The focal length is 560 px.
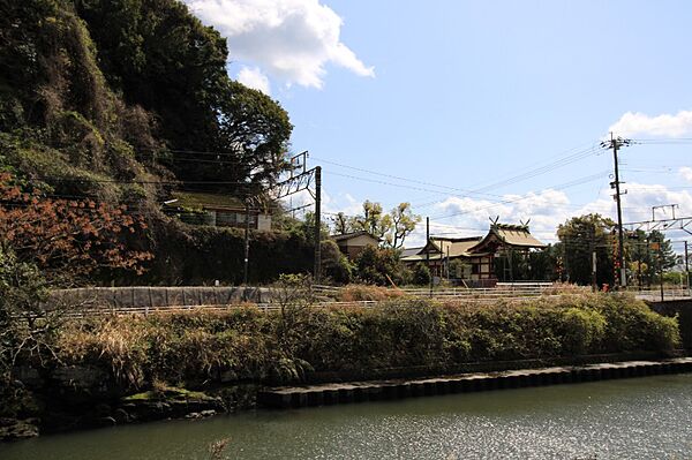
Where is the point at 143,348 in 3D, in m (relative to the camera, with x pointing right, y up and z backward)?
(-5.56, -3.26, -15.30)

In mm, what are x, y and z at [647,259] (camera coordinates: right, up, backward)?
(33340, -3315, -61531)

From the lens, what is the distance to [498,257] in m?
46.8

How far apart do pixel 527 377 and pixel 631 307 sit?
906 centimetres

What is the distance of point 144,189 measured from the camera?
2852 centimetres

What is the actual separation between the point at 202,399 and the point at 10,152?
1444 cm

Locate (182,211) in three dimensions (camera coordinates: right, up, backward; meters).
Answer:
(-9.78, 1.11, -33.34)

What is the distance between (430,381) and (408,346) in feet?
6.06

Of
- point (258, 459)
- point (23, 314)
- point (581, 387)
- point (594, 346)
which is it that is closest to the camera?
point (258, 459)

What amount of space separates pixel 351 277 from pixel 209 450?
78.0 feet

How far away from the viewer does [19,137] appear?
2436 centimetres

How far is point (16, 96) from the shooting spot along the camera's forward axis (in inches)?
1029

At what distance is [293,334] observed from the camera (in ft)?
60.0

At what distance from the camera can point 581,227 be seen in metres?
48.2

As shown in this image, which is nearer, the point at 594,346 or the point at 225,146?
the point at 594,346

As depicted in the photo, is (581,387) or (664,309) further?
(664,309)

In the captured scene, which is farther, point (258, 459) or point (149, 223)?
point (149, 223)

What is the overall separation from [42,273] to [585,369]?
19.0 meters

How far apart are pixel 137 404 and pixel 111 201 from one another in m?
13.8

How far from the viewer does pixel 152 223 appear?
93.5 feet

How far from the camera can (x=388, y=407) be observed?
1658cm

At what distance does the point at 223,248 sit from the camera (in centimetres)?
3188

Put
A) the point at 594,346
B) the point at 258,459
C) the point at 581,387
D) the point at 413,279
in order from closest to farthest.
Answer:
the point at 258,459
the point at 581,387
the point at 594,346
the point at 413,279
